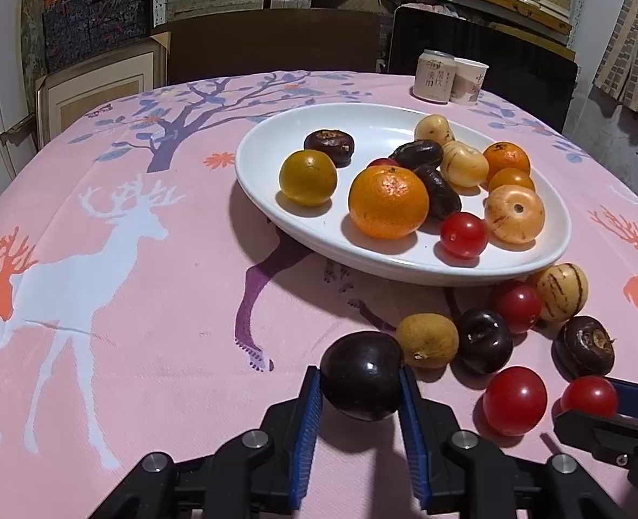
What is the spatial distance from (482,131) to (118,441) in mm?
515

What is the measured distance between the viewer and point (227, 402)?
13.1 centimetres

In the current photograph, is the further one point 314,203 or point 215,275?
point 314,203

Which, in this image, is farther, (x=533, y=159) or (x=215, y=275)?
(x=533, y=159)

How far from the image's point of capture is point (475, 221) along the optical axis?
17.9 centimetres

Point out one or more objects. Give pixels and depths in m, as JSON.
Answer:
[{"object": "dark plum", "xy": [361, 374], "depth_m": 0.103}, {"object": "table", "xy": [146, 371], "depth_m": 0.138}, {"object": "plate", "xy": [266, 176], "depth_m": 0.235}]

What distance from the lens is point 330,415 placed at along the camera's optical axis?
129 mm

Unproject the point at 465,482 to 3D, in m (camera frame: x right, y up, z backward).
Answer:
(0.032, -0.050, -0.058)

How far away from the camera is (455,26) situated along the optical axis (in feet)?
3.34

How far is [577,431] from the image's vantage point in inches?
3.76

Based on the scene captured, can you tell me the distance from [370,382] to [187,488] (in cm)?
6.5

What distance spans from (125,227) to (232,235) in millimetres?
89

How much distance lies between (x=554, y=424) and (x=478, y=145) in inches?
11.04

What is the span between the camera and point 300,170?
0.651ft

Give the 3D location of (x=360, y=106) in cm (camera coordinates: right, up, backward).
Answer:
(4.0, 16.2, -32.4)

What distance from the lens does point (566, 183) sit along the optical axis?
0.32 m

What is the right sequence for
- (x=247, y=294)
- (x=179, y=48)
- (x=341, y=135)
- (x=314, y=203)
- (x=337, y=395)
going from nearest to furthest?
(x=337, y=395), (x=247, y=294), (x=314, y=203), (x=341, y=135), (x=179, y=48)

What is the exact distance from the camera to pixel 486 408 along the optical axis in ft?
0.38
